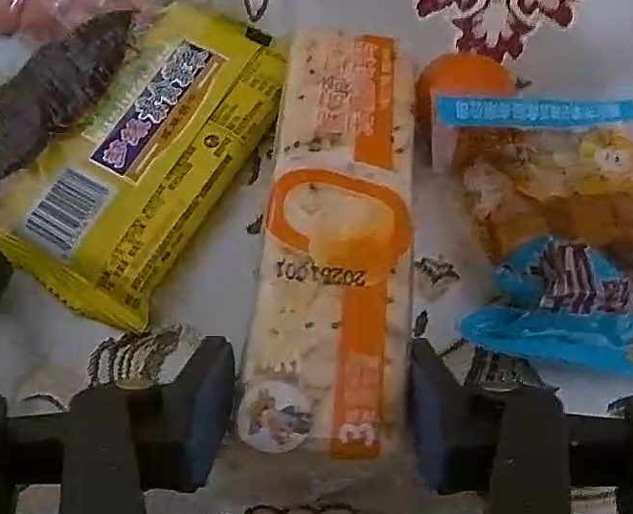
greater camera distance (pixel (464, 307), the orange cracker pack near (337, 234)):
pixel (464, 307)
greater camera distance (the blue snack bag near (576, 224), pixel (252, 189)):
pixel (252, 189)
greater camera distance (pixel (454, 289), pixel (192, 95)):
pixel (192, 95)
